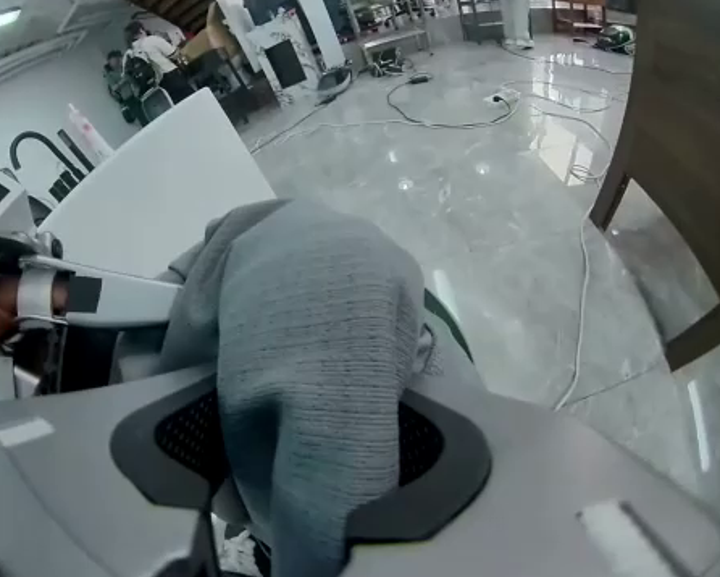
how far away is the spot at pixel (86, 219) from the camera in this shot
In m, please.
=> From the viewpoint of this photo, the spot at pixel (86, 219) is 0.168m away.
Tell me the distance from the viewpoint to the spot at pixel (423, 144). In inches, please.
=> Measured from the camera, the spot at pixel (423, 144) is 36.1in away.
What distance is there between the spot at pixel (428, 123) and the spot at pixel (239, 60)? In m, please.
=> In the real scene, the spot at pixel (428, 123) and the spot at pixel (239, 60) are separated by 2.441m, point to point.
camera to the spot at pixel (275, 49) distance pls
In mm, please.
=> From the viewpoint of this photo, the spot at pixel (275, 49) is 1373mm away.
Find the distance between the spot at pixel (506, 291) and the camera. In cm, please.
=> The spot at pixel (506, 291) appears at a camera distance of 55.5cm.
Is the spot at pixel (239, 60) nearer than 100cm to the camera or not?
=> no
